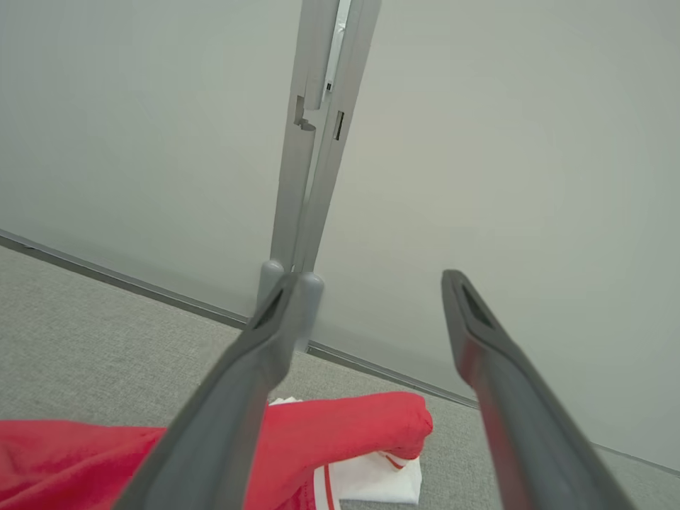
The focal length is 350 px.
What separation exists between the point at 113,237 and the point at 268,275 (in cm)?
29.2

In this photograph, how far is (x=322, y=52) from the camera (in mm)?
396

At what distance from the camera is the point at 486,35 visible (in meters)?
0.344

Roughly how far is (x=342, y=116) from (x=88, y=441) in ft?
1.263

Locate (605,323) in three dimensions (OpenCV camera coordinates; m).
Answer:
(0.388, 0.100, 0.486)

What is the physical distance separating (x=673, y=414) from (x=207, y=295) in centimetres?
83.5

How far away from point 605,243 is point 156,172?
632 mm

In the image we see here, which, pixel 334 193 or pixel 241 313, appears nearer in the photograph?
pixel 334 193

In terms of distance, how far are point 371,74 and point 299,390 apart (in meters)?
0.342

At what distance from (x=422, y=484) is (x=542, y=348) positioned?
0.392 m

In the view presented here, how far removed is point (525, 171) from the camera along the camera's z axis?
1.328ft

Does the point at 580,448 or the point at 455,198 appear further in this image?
the point at 455,198

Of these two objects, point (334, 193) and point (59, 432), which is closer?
point (59, 432)

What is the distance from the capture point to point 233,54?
419mm

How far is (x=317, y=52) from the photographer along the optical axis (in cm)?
39.7

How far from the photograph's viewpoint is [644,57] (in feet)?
1.043

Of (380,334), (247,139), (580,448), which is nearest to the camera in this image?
(580,448)

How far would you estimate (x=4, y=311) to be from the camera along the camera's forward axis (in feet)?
0.907

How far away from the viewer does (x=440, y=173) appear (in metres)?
0.432

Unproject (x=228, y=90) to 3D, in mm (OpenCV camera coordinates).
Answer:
(-139, -207, 444)

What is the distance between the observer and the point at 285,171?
486mm

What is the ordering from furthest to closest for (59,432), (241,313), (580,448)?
(241,313), (59,432), (580,448)

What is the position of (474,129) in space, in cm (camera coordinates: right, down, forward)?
(15.6, -14.5, 39.5)
